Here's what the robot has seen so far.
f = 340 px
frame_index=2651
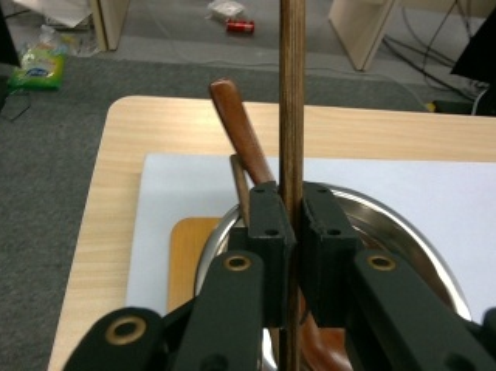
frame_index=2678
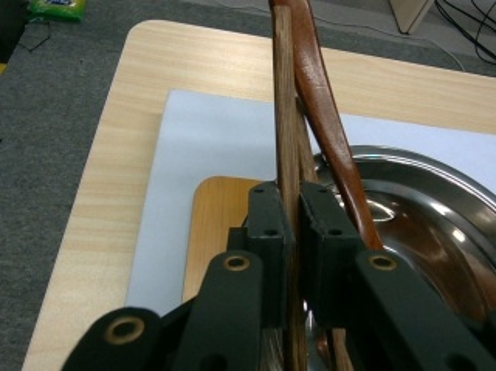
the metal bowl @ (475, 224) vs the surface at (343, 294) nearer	The surface at (343, 294).
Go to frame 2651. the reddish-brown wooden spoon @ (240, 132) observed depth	187 mm.
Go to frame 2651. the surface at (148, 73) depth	1417 mm.
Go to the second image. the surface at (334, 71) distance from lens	277 mm.
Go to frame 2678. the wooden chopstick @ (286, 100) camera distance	99 mm.
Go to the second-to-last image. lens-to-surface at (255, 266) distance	70 mm.
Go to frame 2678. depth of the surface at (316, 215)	86 mm.
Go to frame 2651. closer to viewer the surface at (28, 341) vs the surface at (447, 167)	The surface at (447, 167).
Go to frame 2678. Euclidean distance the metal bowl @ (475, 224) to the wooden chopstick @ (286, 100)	108 mm.
